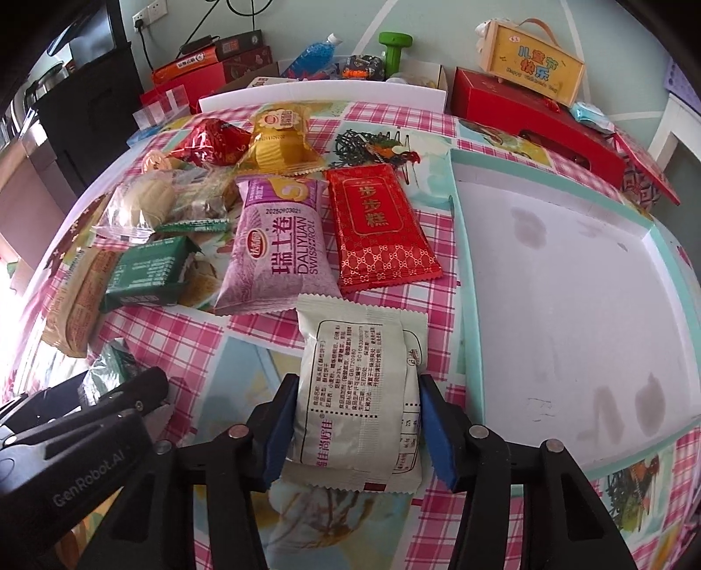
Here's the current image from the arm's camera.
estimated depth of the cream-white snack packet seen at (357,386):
10.5 cm.
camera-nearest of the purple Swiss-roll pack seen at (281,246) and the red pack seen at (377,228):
The purple Swiss-roll pack.
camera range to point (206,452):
6.7 cm.
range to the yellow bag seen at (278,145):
17.4 cm.
